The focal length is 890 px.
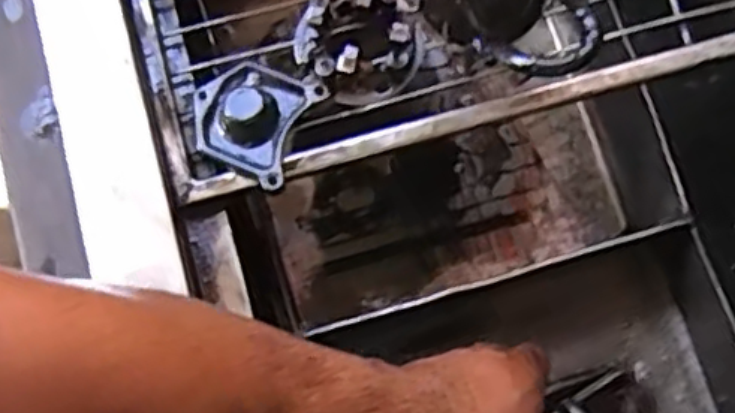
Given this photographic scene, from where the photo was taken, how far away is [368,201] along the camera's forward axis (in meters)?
0.857

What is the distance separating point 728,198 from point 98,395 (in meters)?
0.521

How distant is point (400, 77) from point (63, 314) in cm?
25.1

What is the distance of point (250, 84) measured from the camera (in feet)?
1.652

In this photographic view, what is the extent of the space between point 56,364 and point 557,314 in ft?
1.284

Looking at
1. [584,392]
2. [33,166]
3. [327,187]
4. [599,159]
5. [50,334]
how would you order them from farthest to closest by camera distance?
[327,187], [599,159], [584,392], [33,166], [50,334]

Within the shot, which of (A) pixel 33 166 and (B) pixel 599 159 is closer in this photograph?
(A) pixel 33 166

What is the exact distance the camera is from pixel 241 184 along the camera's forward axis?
493 mm

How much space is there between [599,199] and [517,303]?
11.5 centimetres

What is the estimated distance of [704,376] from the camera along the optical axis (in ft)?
2.018

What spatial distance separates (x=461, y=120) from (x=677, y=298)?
0.226 m

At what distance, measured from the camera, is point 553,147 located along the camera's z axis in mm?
693

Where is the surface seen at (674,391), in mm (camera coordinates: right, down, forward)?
(212, 128, 621)

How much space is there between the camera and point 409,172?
0.853 m

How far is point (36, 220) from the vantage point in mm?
475

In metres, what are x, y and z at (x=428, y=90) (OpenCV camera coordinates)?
(0.035, -0.066, 0.512)

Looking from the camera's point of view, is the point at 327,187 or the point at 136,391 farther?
the point at 327,187

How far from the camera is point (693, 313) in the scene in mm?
612

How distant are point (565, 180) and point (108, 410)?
44.0 centimetres

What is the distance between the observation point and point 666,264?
2.018ft

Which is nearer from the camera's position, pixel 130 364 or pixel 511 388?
pixel 130 364

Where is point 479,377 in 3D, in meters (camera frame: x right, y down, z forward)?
(0.062, 0.095, 0.495)

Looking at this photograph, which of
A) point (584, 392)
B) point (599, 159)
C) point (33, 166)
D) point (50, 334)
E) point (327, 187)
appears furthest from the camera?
point (327, 187)
